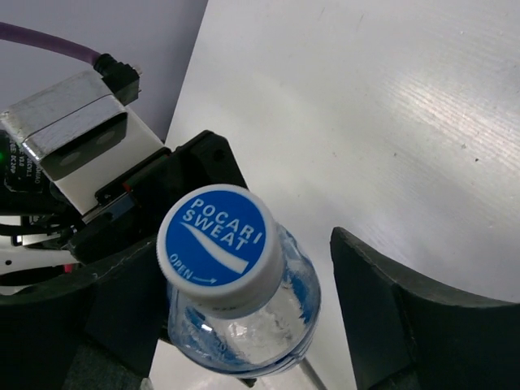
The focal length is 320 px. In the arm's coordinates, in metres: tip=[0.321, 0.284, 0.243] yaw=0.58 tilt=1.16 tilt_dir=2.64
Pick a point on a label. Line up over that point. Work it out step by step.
Label: at (215, 233)
Going straight down, the gripper lands at: (439, 224)
Offset right in the picture ≈ 0.040 m, ignoring height (the point only appears left of the landing spot because of the viewpoint)
Offset up in the picture ≈ 0.003 m
Picture right, in the arm's axes = (cos(yaw), sin(yaw)) = (cos(0.58), sin(0.58)) = (0.836, 0.548)
Picture up, in the arm's axes = (-sin(yaw), cos(yaw)) = (-0.548, 0.836)
Move = offset right · picture right + offset up · picture up = 0.040 · (0.836, 0.548) + 0.003 · (-0.548, 0.836) = (0.032, 0.024) m
Goal = tip + move = (0.321, 0.284) + (0.032, 0.024) = (0.353, 0.308) m
Distance to move = √(0.032² + 0.024²) = 0.040 m
Lined up already (within 0.02 m)? 0.040 ≥ 0.02, so no
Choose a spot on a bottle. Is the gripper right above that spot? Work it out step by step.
Bottle: at (244, 292)
Going straight down, the gripper lands at: (439, 224)
Offset right in the picture ≈ 0.049 m, ignoring height (the point only appears left of the landing spot because of the viewpoint)
Offset up in the picture ≈ -0.012 m
Picture right, in the arm's axes = (cos(yaw), sin(yaw)) = (cos(0.58), sin(0.58)) = (0.836, 0.548)
Picture up, in the arm's axes = (-sin(yaw), cos(yaw)) = (-0.548, 0.836)
Move = offset right · picture right + offset up · picture up = 0.049 · (0.836, 0.548) + (-0.012) · (-0.548, 0.836) = (0.048, 0.017) m
Goal = tip + move = (0.321, 0.284) + (0.048, 0.017) = (0.369, 0.301) m
Distance to move = √(0.048² + 0.017²) = 0.051 m
Lined up (within 0.02 m)? 0.051 ≥ 0.02, so no
